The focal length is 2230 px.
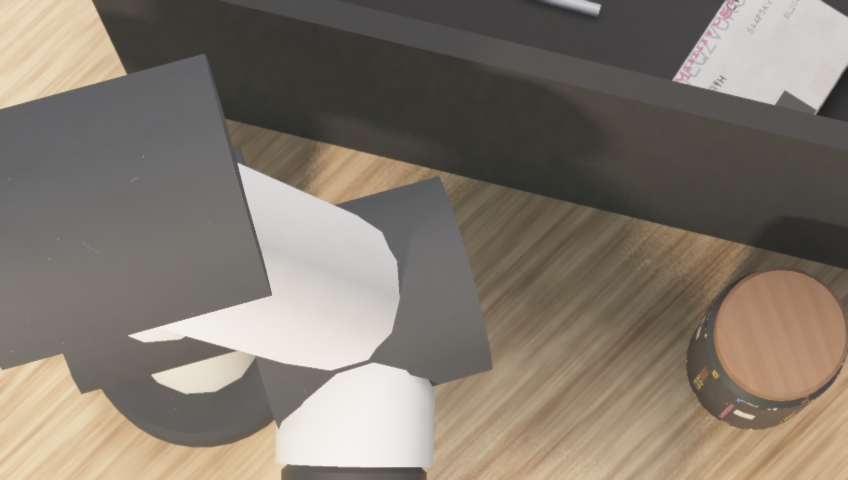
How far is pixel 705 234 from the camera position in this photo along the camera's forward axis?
3.899ft

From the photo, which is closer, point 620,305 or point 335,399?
point 335,399

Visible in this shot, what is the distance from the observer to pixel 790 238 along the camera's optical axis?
1151 mm

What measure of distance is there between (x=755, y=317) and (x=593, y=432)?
0.139 metres

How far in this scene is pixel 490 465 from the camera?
1.165m

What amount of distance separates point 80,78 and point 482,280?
9.59 inches

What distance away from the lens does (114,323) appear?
0.756 m

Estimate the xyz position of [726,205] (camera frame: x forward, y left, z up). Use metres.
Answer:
(1.118, -0.151, 0.017)

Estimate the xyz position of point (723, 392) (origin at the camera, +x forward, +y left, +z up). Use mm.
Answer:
(1098, -147, -75)

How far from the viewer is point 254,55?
1062 millimetres

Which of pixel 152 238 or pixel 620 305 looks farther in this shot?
pixel 620 305

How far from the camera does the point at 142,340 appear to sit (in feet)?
3.109

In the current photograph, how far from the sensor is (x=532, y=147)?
3.612 feet

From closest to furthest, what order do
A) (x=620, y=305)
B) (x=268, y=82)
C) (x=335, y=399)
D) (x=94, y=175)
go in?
(x=94, y=175), (x=335, y=399), (x=268, y=82), (x=620, y=305)

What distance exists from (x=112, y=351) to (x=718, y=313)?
29.9cm

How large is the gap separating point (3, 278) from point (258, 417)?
1.360ft

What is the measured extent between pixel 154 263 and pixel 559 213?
48.1 centimetres

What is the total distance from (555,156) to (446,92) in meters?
0.089

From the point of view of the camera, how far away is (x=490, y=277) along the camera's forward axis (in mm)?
1186

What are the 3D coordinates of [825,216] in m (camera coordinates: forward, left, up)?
(1.091, -0.196, 0.011)

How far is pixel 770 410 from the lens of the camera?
108.7cm

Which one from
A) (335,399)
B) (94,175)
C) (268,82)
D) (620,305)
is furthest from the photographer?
(620,305)

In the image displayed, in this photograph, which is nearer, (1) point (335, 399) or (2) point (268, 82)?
(1) point (335, 399)
